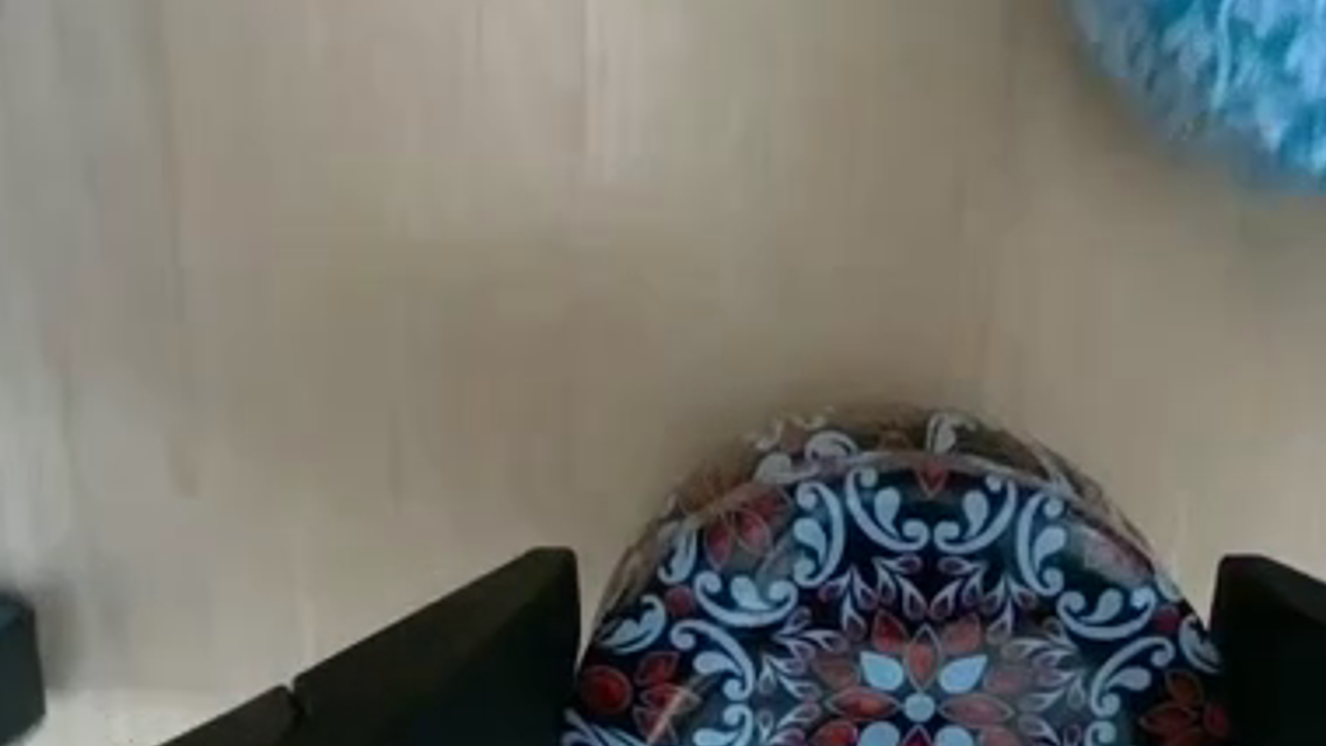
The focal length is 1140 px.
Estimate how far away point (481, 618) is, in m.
0.087
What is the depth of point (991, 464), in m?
0.096
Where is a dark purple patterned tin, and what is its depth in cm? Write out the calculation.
Position in the image: (904, 709)
Endpoints: (565, 714), (1226, 714)
Size in pixels = 1226 - 565 = 661 px
True size ≈ 5.7 cm
Depth = focal length · true size / size in pixels = 1140 · 5.7 / 661 = 9.8 cm
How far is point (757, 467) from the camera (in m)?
0.103
